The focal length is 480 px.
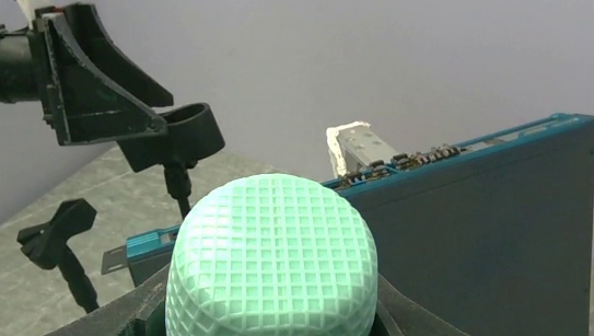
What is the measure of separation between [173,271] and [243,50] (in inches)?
30.88

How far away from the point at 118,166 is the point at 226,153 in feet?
0.72

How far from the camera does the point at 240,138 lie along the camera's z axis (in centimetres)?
94.7

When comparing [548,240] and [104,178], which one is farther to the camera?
[104,178]

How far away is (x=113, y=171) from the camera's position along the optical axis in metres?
0.94

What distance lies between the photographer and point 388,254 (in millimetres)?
410

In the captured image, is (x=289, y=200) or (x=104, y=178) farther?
(x=104, y=178)

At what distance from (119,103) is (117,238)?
18.15 inches

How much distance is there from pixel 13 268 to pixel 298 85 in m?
0.55

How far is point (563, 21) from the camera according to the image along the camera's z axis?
22.24 inches

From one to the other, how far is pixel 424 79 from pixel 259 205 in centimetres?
64.8

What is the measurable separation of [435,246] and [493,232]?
0.06 meters

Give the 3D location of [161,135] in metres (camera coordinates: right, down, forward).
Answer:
(-0.117, -0.028, 0.410)

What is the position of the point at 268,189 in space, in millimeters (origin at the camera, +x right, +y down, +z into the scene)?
(-5, 4, 90)

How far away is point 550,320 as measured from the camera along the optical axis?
0.50 meters

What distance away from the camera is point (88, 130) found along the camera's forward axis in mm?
387

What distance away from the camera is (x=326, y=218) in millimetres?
87

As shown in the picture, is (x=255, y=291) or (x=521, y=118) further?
(x=521, y=118)

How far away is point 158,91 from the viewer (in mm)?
491

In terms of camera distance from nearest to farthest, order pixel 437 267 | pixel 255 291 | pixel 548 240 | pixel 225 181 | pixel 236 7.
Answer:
pixel 255 291
pixel 437 267
pixel 548 240
pixel 236 7
pixel 225 181

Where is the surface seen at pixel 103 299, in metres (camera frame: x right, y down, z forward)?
(-0.285, 0.193, 0.680)

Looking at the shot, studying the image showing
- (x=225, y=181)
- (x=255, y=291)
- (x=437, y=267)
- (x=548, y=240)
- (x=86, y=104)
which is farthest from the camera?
(x=225, y=181)

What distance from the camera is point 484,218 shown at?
17.21 inches
